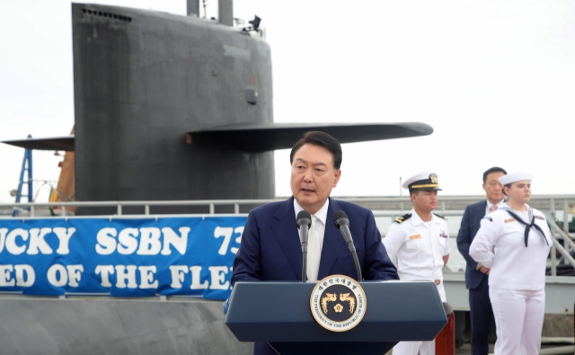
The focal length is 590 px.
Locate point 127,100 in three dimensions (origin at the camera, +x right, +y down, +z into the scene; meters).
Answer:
(-1.87, -0.90, 6.87)

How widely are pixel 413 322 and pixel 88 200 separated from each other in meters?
5.81

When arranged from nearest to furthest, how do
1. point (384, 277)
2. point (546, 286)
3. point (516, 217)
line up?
point (384, 277) → point (516, 217) → point (546, 286)

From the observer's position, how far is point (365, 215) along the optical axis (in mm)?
2443

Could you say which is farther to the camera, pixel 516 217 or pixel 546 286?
pixel 546 286

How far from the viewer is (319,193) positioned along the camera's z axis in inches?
89.6

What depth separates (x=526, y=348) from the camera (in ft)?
15.5

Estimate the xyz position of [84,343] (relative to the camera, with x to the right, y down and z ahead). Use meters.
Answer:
(-1.67, 1.36, 4.82)

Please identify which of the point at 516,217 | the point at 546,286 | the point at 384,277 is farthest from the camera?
the point at 546,286

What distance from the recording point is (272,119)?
8.86 m

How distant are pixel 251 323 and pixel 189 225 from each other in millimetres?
5256

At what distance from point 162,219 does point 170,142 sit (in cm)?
97

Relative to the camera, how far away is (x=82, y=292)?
684 centimetres

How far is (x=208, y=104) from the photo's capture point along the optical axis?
7.56 meters

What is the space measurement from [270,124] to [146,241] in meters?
2.12

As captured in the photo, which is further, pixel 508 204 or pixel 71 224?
pixel 71 224

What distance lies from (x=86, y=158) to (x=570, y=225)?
797 cm

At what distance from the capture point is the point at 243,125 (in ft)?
24.7

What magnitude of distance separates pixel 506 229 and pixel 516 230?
0.08 meters

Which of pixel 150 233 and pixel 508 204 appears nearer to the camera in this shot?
pixel 508 204

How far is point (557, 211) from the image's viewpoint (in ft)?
24.6

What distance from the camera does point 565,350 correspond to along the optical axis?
724 centimetres

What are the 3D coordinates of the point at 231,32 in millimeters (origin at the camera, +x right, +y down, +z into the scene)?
(-756, -1947, 7930)
